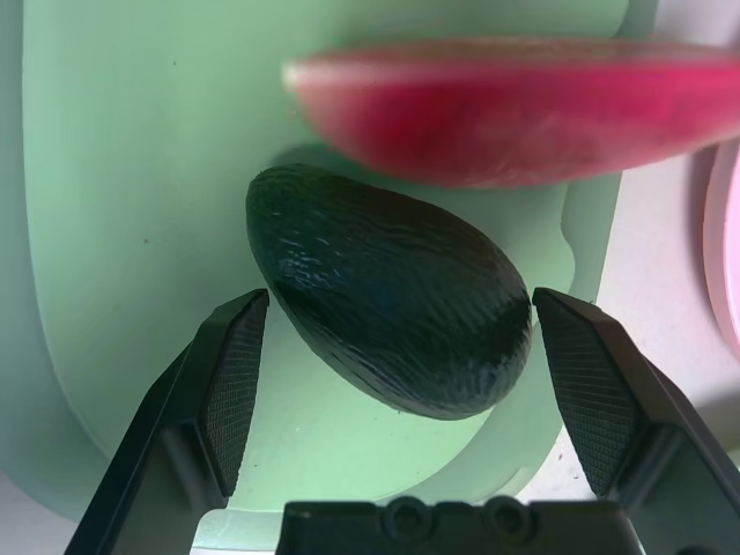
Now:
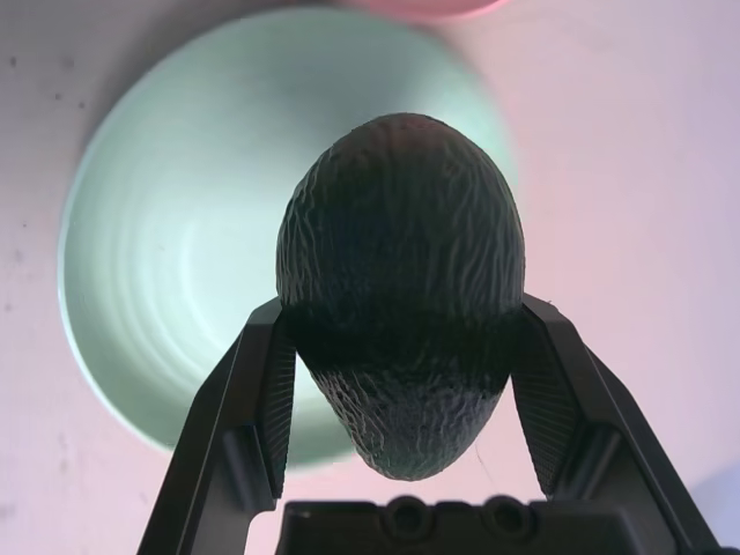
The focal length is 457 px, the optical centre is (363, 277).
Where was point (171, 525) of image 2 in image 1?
on the gripper
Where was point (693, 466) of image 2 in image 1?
out of view
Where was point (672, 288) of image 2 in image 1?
out of view
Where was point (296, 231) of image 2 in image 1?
on the gripper
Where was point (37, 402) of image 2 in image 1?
out of view
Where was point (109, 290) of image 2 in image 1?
out of view
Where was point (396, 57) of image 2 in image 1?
out of view
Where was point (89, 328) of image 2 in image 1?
out of view
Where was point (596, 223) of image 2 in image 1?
out of view
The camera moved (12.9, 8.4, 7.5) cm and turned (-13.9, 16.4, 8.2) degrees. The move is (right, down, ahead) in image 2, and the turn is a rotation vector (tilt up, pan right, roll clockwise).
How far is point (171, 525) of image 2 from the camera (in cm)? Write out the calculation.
In image 1: it moves with the camera, so can't triangulate
Depth by eye: about 6.5 cm
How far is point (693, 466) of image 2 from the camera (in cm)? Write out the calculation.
In image 1: out of view, so can't triangulate
Depth by eye: about 40.3 cm
